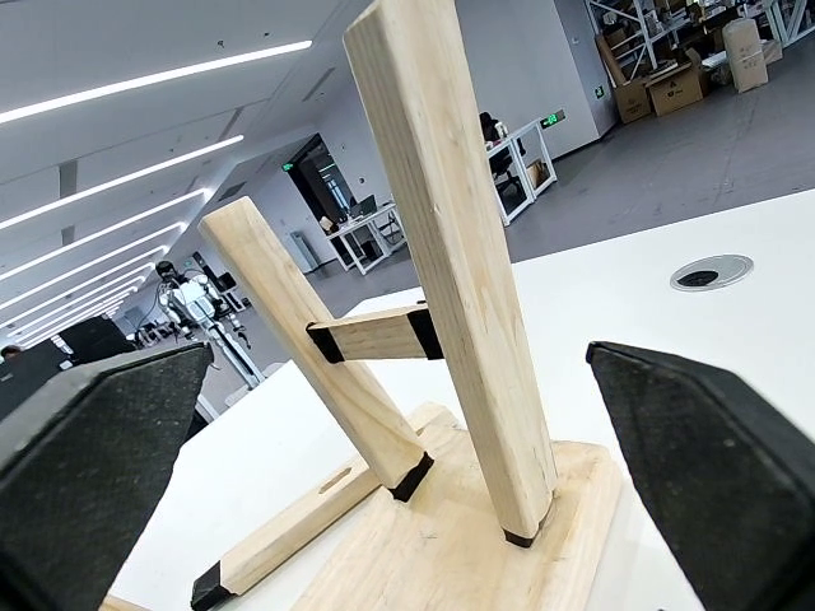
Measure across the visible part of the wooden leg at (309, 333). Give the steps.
True span ≈ 21.9 cm
Opposite edges: (221, 208), (416, 484)
Apparent span = √((416 − 221)² + (484 − 208)²) = 338 px
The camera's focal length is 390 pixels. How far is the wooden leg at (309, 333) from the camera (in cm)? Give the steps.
Depth = focal length × true span ÷ apparent span = 390 × 21.9 ÷ 338 = 25.3 cm
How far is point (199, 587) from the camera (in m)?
0.300
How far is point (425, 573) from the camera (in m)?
0.201
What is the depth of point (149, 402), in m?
0.076
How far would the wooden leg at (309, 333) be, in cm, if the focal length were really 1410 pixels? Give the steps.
Depth = focal length × true span ÷ apparent span = 1410 × 21.9 ÷ 338 = 91.4 cm
